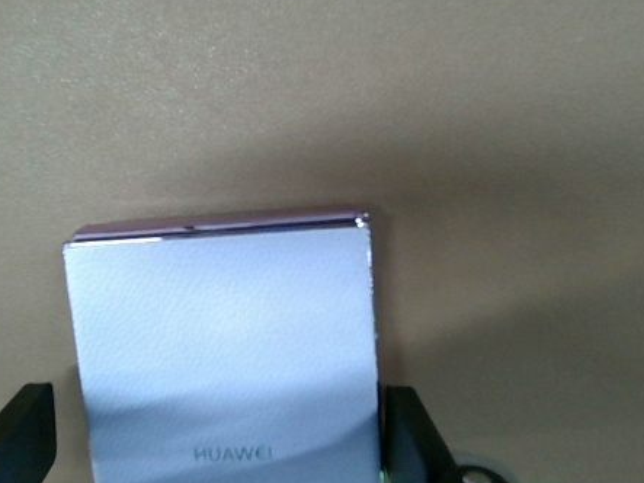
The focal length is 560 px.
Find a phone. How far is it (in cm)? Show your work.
Pixel: (224, 328)
Endpoints: (82, 390), (375, 373)
Apparent size = sqrt((375 - 82)^2 + (390 - 373)^2) = 293 px
Real size ≈ 7.3 cm
Depth = focal length * real size / apparent size = 560 * 7.3 / 293 = 14.0 cm
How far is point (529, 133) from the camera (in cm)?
13.9
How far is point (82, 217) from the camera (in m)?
0.15
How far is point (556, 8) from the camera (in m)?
0.14
